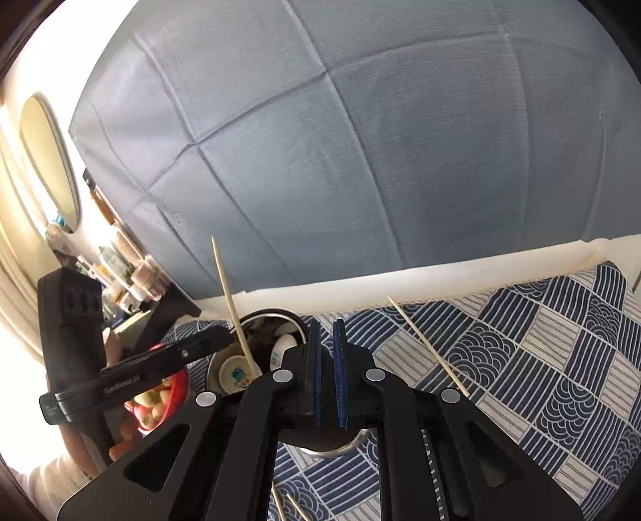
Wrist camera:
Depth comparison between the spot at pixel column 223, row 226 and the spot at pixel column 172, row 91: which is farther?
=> The spot at pixel column 223, row 226
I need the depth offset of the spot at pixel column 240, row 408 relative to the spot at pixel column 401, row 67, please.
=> About -11.5 cm
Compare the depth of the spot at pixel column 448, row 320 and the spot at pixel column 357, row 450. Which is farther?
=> The spot at pixel column 448, row 320
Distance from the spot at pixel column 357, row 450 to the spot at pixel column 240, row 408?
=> About 24.0 cm
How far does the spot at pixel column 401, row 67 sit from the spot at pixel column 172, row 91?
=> About 29.6 cm
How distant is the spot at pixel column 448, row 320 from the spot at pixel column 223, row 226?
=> About 37.8 cm
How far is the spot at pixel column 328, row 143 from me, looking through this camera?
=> About 26.0 cm
